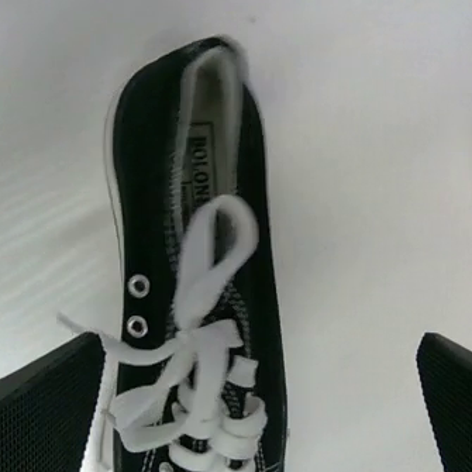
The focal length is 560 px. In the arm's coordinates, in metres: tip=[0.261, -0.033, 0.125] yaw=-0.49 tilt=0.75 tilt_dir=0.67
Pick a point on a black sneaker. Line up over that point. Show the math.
Black sneaker: pixel (196, 414)
Going straight down, the gripper lands at: (201, 300)
Error right in the image ≈ -0.003 m
Error up in the image ≈ -0.046 m
Image right, in the arm's axes = (cos(yaw), sin(yaw)) = (cos(-0.49), sin(-0.49)) = (0.882, -0.471)
Image up, in the arm's axes = (-sin(yaw), cos(yaw)) = (0.471, 0.882)
Move = error right × image right + error up × image up = -0.003 × (0.882, -0.471) + (-0.046) × (0.471, 0.882) = (-0.024, -0.039) m
Target = tip + move = (0.261, -0.033) + (-0.024, -0.039) = (0.237, -0.072) m
Length of the move = √((-0.024)² + (-0.039)²) = 0.046 m
Lined up already (within 0.02 m)? 0.046 ≥ 0.02, so no
